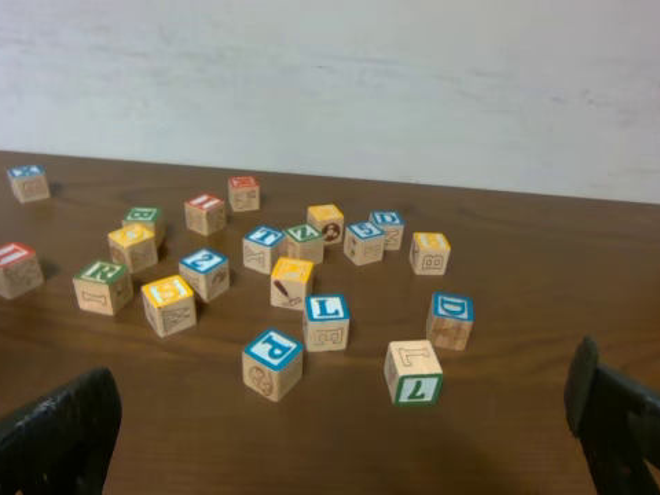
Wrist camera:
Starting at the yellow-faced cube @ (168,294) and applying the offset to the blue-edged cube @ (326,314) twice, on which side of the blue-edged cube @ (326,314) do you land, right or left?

right

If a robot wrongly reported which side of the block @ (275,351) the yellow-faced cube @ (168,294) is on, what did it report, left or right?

right

